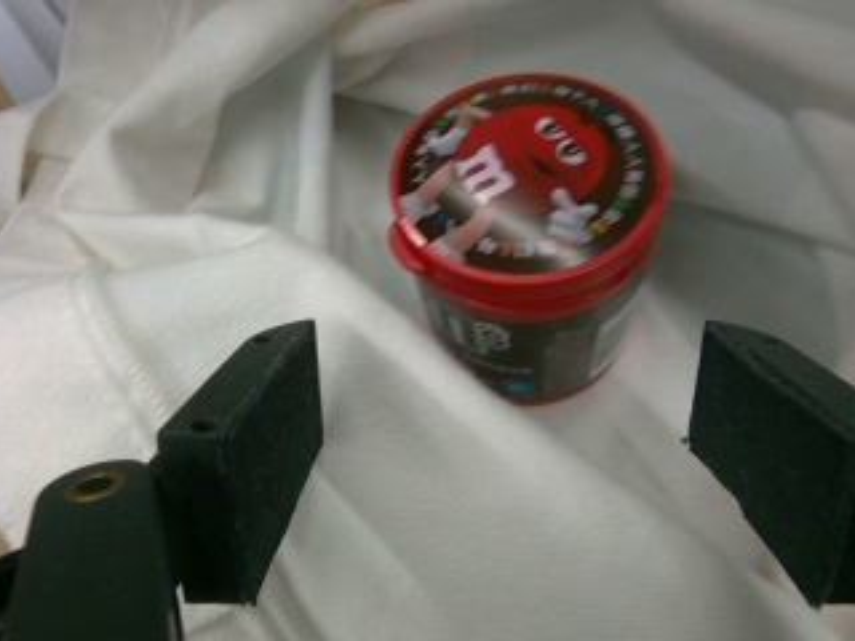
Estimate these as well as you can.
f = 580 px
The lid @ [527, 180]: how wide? approx. 0.061 metres
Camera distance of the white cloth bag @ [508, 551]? approx. 0.113 metres
